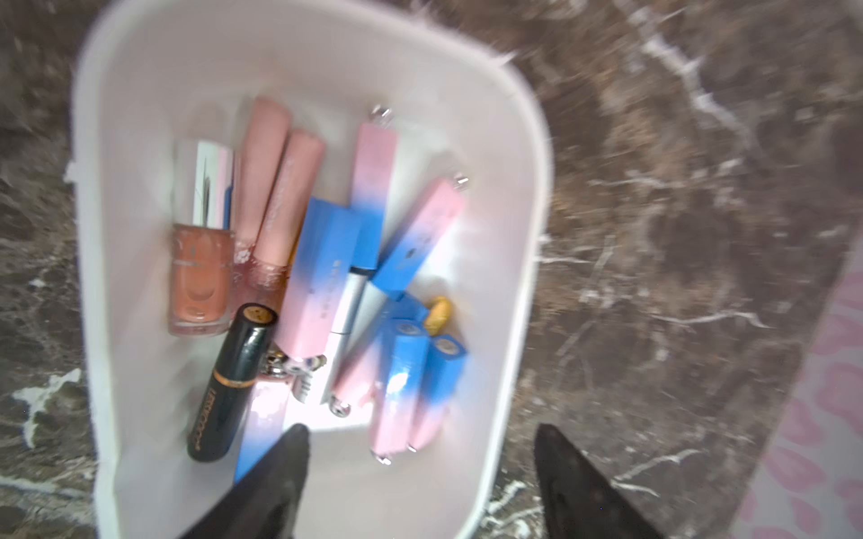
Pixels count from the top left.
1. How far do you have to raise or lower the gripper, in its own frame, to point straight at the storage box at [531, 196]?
53 mm up
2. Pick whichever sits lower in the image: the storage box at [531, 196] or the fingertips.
the fingertips
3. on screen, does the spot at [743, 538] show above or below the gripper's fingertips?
below
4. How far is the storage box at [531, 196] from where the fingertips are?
about 105 mm
